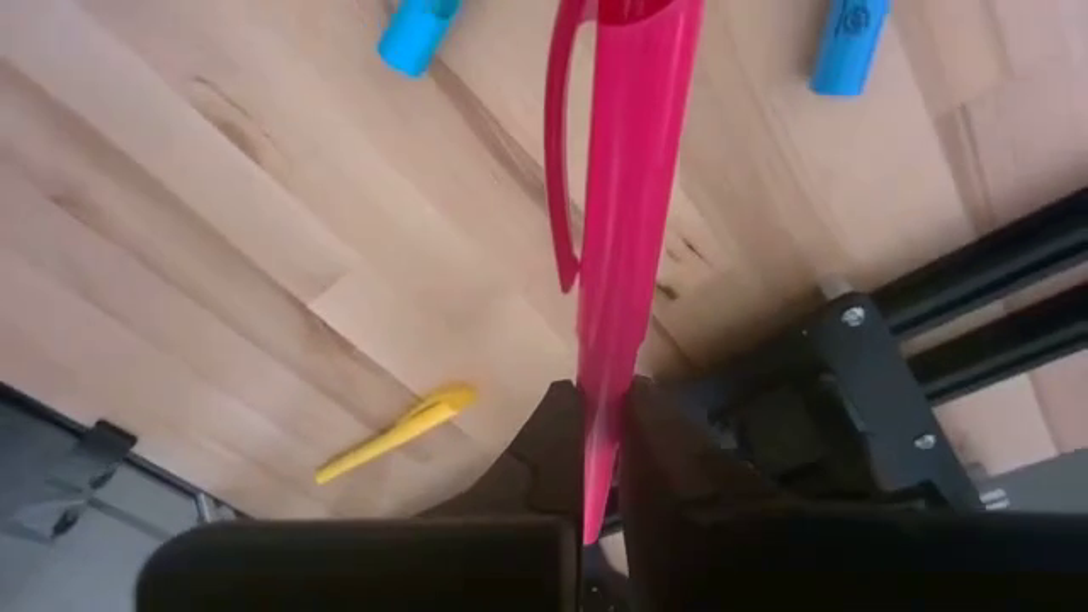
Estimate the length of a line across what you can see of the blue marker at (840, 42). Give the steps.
Real size ≈ 1.8 cm
Edge pixels: (823, 38), (874, 52)
Size in the image = √((874 − 823)² + (52 − 38)²) = 53 px
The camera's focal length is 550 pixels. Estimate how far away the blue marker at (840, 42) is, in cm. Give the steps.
Distance from the camera = focal length × real size ÷ size in the image = 550 × 1.8 ÷ 53 = 18.7 cm
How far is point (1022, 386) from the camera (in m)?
0.296
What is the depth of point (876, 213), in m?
0.245
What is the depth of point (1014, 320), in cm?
26.3
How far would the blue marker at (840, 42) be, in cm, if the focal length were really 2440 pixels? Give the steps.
Distance from the camera = focal length × real size ÷ size in the image = 2440 × 1.8 ÷ 53 = 82.9 cm
